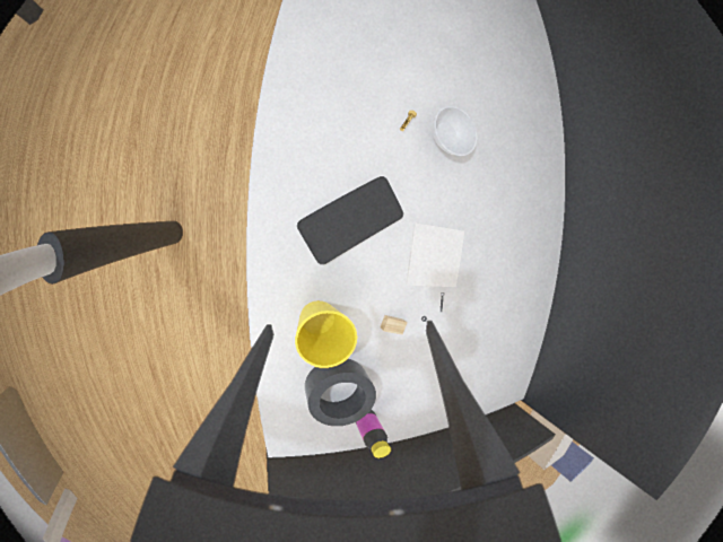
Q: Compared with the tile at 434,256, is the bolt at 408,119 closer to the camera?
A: Yes.
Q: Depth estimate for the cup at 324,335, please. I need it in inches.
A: That's 16 inches.
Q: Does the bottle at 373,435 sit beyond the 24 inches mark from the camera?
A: No.
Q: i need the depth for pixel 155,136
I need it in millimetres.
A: About 733 millimetres.
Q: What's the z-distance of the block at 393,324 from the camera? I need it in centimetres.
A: 43 centimetres or so.
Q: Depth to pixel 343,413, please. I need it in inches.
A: Approximately 16 inches.
